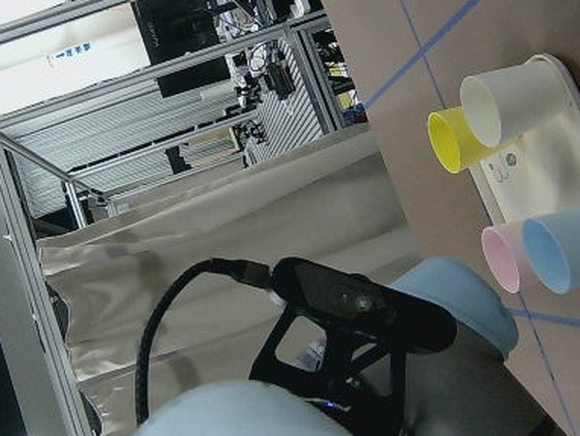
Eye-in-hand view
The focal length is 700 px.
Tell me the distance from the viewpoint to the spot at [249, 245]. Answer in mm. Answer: 1992mm
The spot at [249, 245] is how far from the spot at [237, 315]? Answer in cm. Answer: 20cm
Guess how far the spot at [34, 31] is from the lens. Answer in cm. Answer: 137cm
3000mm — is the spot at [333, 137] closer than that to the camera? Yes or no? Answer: Yes
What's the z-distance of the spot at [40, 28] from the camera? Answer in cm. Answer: 137cm
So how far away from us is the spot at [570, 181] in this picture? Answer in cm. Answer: 78cm
